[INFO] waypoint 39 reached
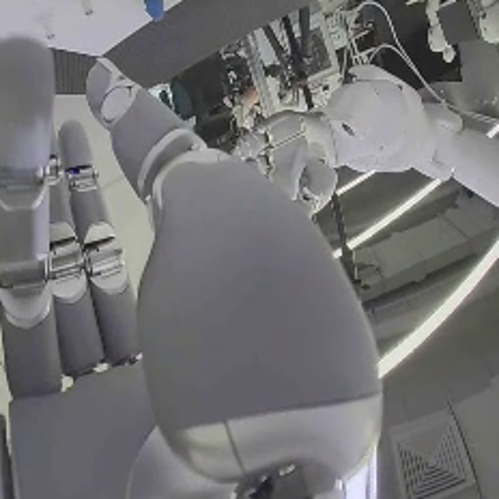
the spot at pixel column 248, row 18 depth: 51.6cm
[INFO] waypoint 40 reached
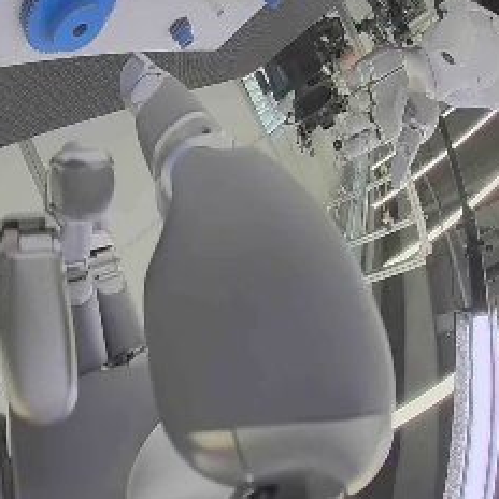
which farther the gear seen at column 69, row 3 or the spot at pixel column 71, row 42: The spot at pixel column 71, row 42
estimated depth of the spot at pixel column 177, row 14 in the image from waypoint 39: 34.7cm
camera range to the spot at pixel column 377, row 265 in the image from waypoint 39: 371.9cm
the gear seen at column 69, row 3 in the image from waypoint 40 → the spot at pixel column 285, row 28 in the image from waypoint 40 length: 53.5cm
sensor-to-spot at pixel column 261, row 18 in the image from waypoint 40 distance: 40.0cm
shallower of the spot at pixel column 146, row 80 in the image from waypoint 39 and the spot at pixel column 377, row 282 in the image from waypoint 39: The spot at pixel column 146, row 80 in the image from waypoint 39
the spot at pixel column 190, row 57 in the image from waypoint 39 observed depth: 59.1cm
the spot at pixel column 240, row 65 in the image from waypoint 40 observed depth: 59.6cm
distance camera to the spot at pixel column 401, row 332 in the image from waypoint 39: 302.2cm
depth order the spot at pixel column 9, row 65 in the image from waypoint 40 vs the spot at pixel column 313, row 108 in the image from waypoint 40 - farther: The spot at pixel column 313, row 108 in the image from waypoint 40
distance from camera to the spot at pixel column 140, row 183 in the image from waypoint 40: 114.0cm
